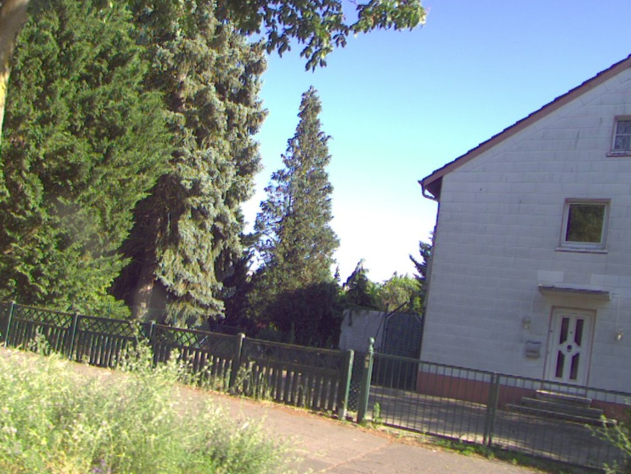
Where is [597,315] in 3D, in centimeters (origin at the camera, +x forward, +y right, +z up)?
(1693, 686, -190)

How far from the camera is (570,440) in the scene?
12.6 meters

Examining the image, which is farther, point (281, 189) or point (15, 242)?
point (281, 189)

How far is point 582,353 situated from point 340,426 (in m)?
10.1

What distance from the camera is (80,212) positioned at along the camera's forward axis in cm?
1325

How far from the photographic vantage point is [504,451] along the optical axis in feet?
28.2

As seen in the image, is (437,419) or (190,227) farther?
(190,227)

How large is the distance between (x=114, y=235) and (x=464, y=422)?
8.20 meters

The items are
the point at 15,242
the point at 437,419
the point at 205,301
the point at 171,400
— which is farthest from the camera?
the point at 205,301

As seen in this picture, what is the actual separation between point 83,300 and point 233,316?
15510mm

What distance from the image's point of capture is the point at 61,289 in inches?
540

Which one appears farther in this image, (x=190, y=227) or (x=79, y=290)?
(x=190, y=227)

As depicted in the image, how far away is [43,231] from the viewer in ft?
46.3

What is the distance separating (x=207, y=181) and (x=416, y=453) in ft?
41.6

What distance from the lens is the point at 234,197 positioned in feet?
67.8

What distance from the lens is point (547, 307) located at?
17.4m

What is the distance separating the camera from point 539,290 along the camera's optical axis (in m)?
17.3

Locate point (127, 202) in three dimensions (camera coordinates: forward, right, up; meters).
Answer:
(13.99, -4.16, 0.74)

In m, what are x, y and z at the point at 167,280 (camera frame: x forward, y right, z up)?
(19.38, -4.54, -1.28)

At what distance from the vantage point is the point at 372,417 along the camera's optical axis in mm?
11199

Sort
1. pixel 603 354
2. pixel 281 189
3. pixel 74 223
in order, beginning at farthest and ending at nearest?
pixel 281 189, pixel 603 354, pixel 74 223

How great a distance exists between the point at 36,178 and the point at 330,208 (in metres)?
16.3

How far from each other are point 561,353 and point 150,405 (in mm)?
14403
